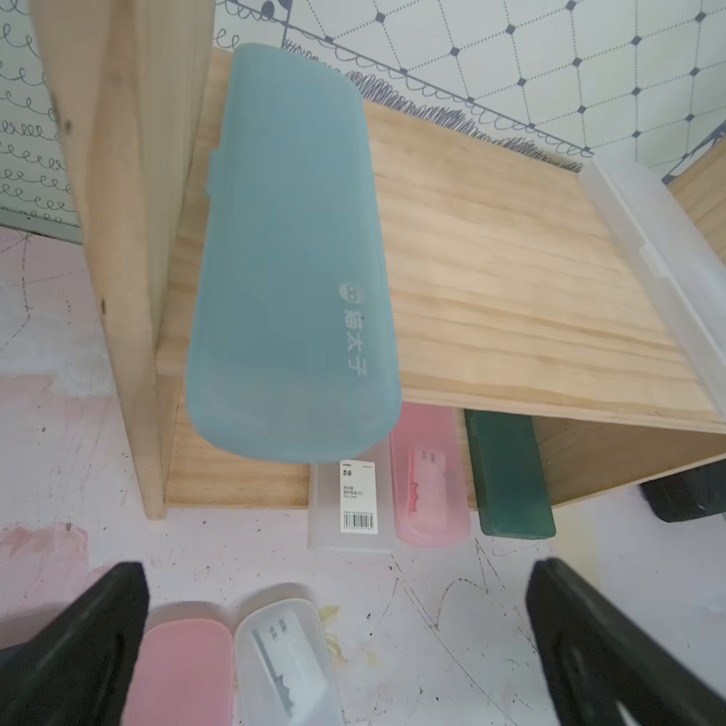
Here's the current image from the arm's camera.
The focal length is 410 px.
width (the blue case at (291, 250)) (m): 0.072
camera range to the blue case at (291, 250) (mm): 158
